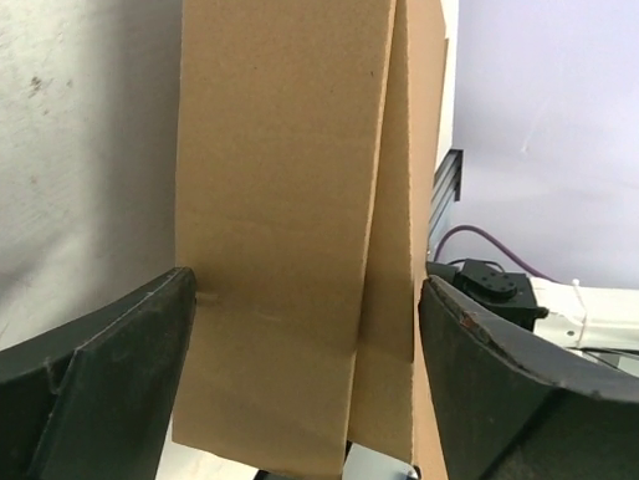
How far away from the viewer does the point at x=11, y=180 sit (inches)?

5.7 inches

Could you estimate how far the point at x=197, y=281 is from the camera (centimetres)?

14.9 centimetres

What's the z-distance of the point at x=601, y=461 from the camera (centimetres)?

5.4 centimetres

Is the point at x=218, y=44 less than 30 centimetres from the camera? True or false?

true

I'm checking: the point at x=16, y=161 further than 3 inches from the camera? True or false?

true

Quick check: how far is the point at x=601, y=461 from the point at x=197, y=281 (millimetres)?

117 millimetres

